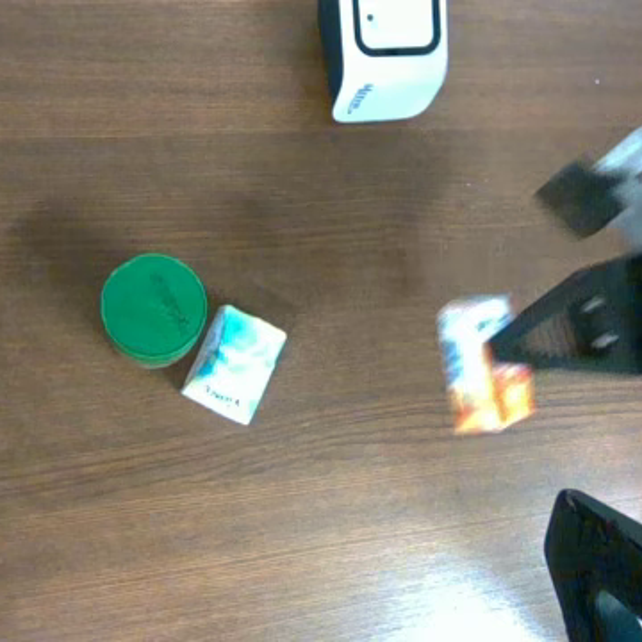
Measured across, the green lid comes to 64 millimeters.
The camera is separated from the green lid by 363 millimeters.
